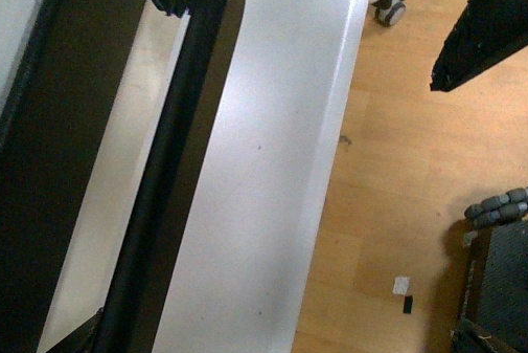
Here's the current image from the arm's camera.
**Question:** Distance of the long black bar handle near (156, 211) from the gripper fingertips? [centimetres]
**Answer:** Roughly 4 cm.

